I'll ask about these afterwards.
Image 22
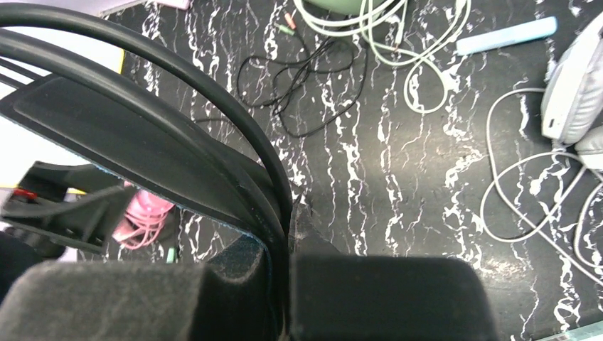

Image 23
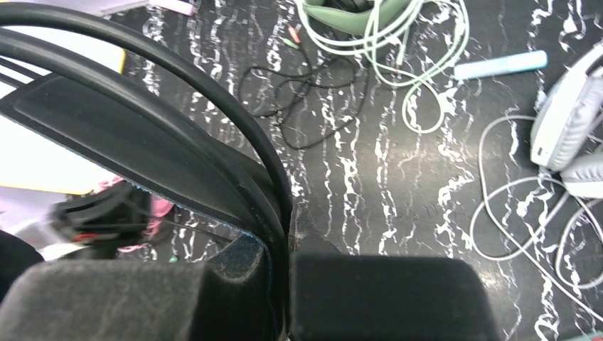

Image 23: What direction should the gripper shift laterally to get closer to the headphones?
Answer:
right
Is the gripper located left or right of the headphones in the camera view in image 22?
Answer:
left
